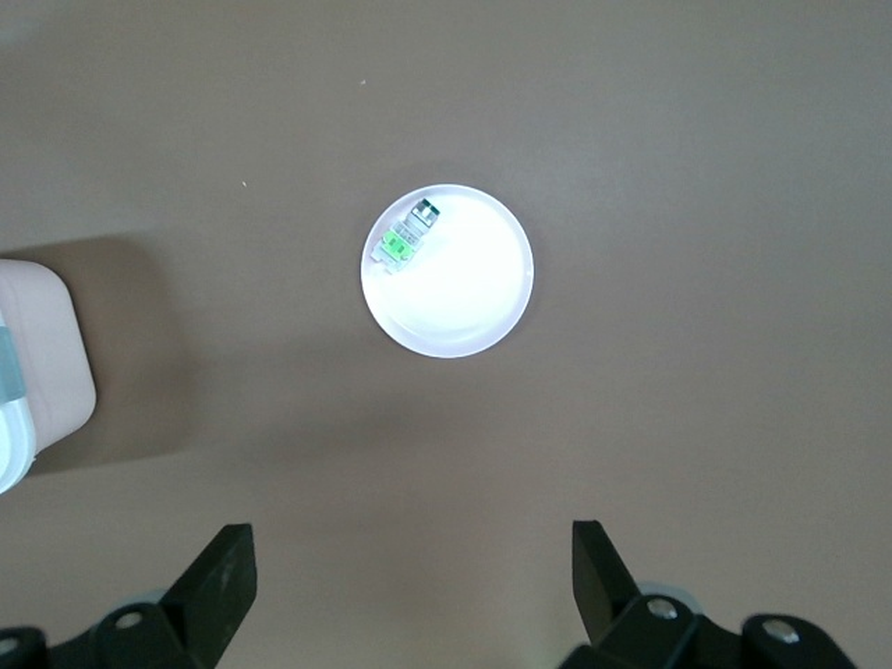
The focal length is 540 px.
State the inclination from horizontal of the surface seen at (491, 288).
4 degrees
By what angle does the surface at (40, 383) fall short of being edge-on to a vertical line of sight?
14 degrees
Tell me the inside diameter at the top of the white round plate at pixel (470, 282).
17 centimetres
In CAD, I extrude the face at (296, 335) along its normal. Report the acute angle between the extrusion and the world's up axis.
0 degrees
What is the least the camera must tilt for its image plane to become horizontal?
9 degrees
